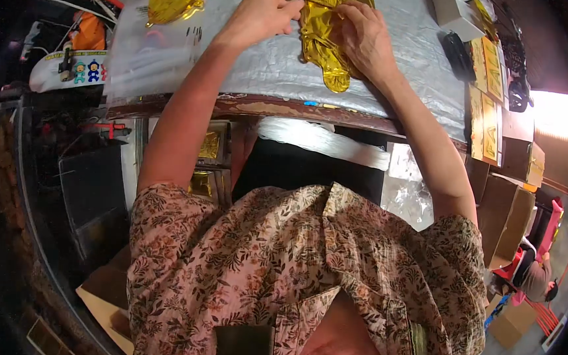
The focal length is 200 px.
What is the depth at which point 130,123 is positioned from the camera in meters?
0.866

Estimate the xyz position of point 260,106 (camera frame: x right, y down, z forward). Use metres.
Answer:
(-0.033, -0.102, 0.277)

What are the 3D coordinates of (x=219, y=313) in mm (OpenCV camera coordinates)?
(-57, 120, 143)

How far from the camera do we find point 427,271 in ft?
0.678

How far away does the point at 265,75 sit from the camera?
0.279m

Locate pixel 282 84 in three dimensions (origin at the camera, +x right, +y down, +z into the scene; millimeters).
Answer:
(-2, -138, 279)

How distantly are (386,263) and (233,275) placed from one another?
0.604 feet

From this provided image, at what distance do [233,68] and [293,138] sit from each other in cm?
22.7

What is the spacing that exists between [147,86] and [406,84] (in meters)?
0.426

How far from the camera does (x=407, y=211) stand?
1.112 m

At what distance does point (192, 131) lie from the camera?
0.229 metres

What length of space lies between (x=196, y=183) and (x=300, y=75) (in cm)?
68.5

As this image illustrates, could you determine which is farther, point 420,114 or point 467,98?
point 467,98

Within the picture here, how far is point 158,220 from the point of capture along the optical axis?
192 mm

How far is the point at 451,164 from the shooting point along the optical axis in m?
0.226

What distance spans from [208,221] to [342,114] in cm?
25.0

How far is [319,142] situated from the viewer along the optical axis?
18.61 inches

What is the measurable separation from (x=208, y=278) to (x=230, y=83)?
0.264 meters

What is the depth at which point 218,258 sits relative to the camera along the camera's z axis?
0.204m
